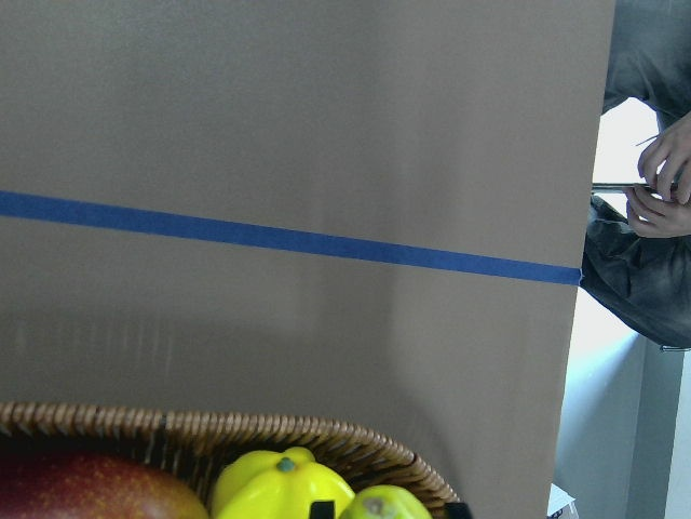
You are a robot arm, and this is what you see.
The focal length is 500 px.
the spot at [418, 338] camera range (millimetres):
264
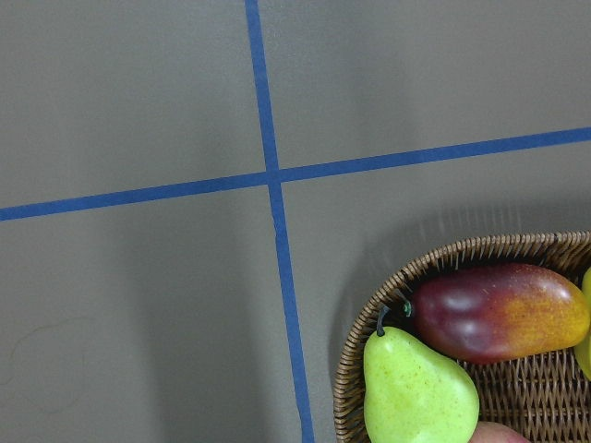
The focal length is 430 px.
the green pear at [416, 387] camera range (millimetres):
263
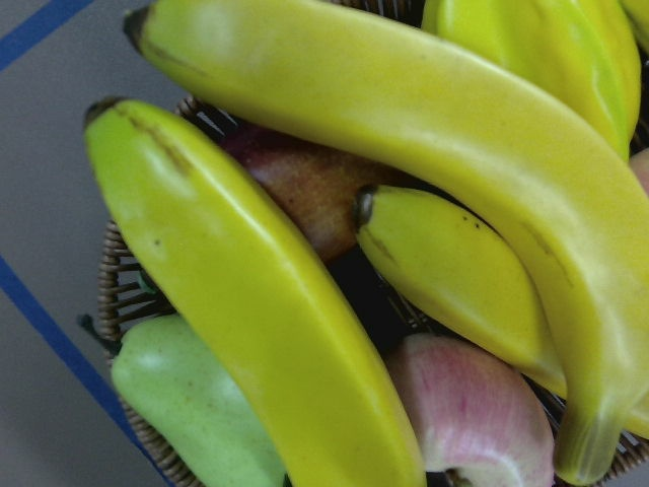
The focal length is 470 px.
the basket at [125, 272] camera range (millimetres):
191
